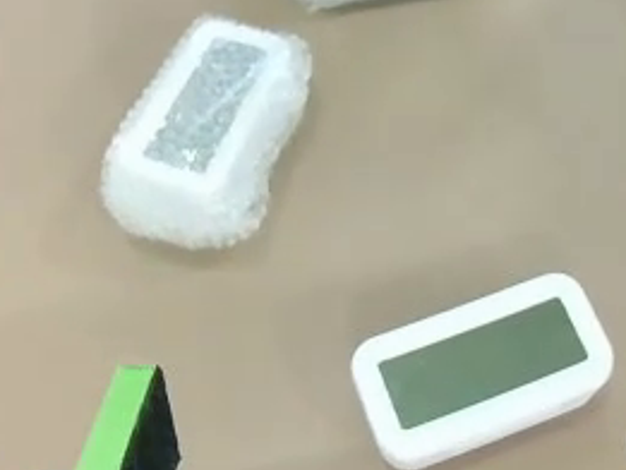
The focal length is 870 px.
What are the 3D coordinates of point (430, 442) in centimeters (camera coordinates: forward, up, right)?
(44.5, -10.9, 5.9)

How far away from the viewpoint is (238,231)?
0.518 meters

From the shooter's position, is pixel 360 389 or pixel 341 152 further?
pixel 341 152

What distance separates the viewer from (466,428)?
44.7 cm

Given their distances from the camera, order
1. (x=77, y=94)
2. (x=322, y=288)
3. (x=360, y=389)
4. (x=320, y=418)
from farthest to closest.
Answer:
(x=77, y=94)
(x=322, y=288)
(x=320, y=418)
(x=360, y=389)

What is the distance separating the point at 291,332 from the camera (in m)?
0.529

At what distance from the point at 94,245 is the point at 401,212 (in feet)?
0.661

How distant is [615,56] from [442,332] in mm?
259

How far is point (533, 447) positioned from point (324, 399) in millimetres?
124

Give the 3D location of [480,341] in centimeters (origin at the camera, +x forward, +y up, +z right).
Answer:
(46.6, -5.9, 9.0)

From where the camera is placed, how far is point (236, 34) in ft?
1.854

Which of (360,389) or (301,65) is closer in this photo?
(360,389)

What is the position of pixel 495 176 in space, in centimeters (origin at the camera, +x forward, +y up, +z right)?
(56.0, 3.7, 11.8)

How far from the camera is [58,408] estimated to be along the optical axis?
1.707 feet

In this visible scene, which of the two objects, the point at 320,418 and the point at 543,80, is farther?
the point at 543,80

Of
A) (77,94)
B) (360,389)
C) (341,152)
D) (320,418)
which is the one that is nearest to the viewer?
(360,389)

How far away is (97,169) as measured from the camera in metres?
0.591

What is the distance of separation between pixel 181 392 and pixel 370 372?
0.404 ft

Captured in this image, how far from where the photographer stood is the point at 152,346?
0.532 metres

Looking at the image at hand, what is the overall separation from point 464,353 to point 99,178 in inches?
10.93

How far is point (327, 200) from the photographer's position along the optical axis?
56.4 cm

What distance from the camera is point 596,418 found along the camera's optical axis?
48.6 centimetres

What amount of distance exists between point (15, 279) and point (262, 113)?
19.9 centimetres
